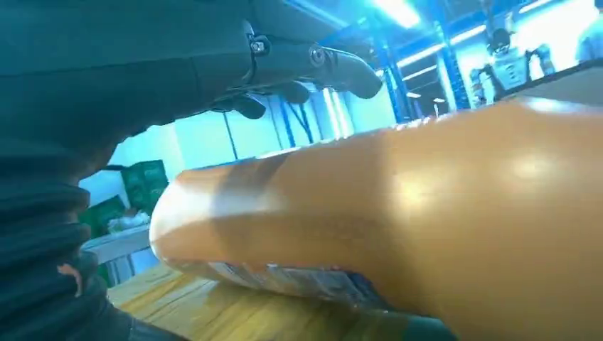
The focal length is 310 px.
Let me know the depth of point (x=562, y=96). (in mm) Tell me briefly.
The camera is 549 millimetres from point (x=562, y=96).

